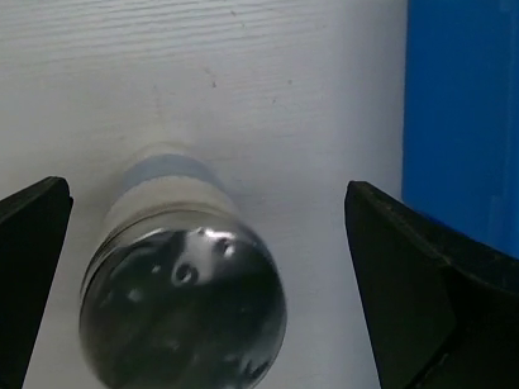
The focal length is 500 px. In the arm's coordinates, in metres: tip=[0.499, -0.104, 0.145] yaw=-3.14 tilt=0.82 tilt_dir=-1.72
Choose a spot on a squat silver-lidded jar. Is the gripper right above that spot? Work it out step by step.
Squat silver-lidded jar: at (182, 307)
Spot straight below the gripper: (204, 191)
Offset right in the picture: about -0.008 m
Offset up in the picture: about -0.027 m
Picture right, in the arm's axes = (cos(yaw), sin(yaw)) = (cos(-3.14), sin(-3.14)) = (-1.000, -0.002)
Picture up, in the arm's axes = (-sin(yaw), cos(yaw)) = (0.002, -1.000)
Move = offset right * picture right + offset up * picture up = -0.008 * (-1.000, -0.002) + (-0.027) * (0.002, -1.000) = (0.008, 0.027) m
Target = tip + move = (0.499, -0.104) + (0.008, 0.027) = (0.507, -0.077) m
Length of the move = sqrt(0.008^2 + 0.027^2) = 0.028 m
Lined up (within 0.02 m)? 0.028 >= 0.02, so no
